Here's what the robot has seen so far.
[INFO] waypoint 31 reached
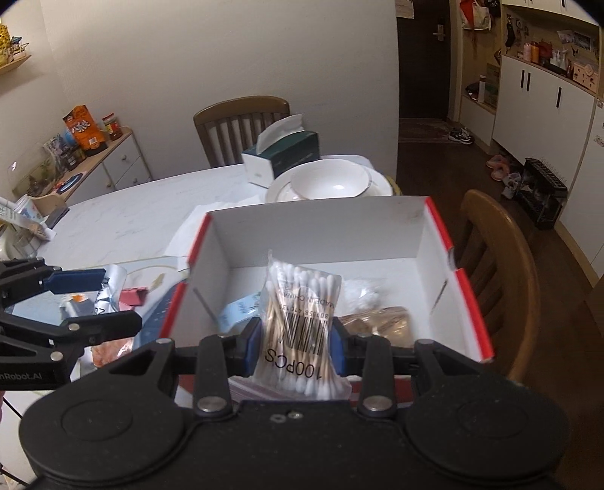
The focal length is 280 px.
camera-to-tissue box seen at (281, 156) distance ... 0.512 meters.
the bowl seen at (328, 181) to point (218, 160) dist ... 1.029 meters.
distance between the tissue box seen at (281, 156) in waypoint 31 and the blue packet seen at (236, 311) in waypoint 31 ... 0.323 meters.
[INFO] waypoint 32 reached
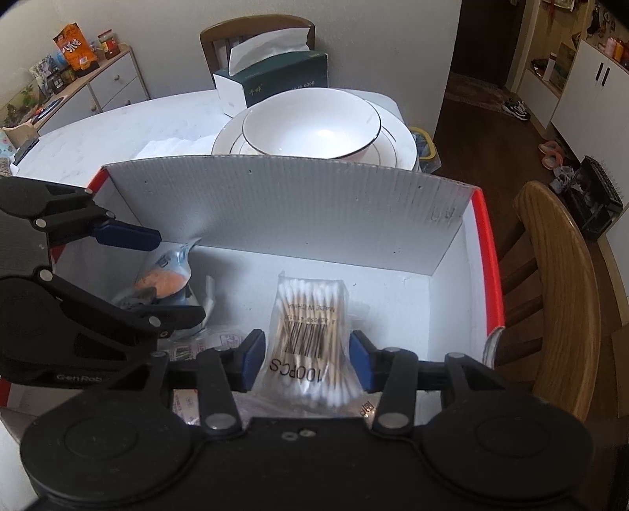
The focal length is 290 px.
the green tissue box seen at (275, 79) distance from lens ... 0.326 meters.
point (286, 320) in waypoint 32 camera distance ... 0.144 meters.
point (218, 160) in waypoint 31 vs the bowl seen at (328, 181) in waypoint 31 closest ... The bowl seen at (328, 181) in waypoint 31.
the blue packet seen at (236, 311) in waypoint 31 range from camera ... 0.319 meters.
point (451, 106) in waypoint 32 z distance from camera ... 1.727 meters.
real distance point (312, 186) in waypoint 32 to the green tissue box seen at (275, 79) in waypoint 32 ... 0.249 meters.
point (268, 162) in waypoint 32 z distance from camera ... 0.170 meters.
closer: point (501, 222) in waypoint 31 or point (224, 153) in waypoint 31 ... Point (501, 222) in waypoint 31.
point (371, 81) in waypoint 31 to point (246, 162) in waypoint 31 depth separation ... 0.481 meters.
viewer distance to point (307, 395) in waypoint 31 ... 0.125 meters.
